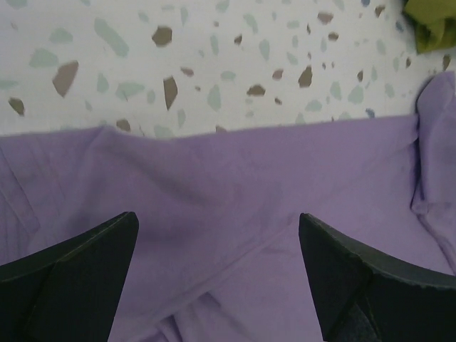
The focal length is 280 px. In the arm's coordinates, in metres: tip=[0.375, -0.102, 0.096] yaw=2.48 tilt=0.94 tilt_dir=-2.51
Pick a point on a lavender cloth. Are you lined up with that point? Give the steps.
Lavender cloth: pixel (217, 201)
Where the gripper would land if lowered vertically: (184, 208)
Gap right in the image ~ 0.029 m
Gap up in the image ~ 0.006 m
Image right, in the arm's axes = (cos(yaw), sin(yaw)) = (cos(2.48), sin(2.48)) = (-0.789, 0.614)
Image up, in the arm's axes = (-sin(yaw), cos(yaw)) = (-0.614, -0.789)
Move = gap right * image right + gap up * image up = 0.029 * (-0.789, 0.614) + 0.006 * (-0.614, -0.789) = (-0.027, 0.013) m
New position = tip + move = (0.375, -0.102) + (-0.027, 0.013) = (0.348, -0.089) m
Length of the move = sqrt((-0.027)**2 + 0.013**2) = 0.030 m
Lined up (within 0.02 m)? 0.030 >= 0.02, so no
